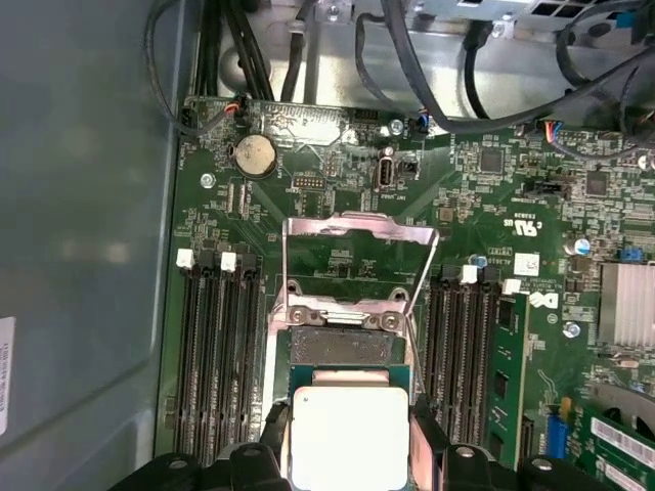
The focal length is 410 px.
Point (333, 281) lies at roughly 21 centimeters from the camera.
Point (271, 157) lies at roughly 20 centimeters from the camera.
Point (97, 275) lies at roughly 14 centimeters from the camera.
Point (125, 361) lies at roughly 17 centimeters from the camera.
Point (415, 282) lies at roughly 20 centimeters from the camera.
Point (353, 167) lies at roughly 21 centimeters from the camera.
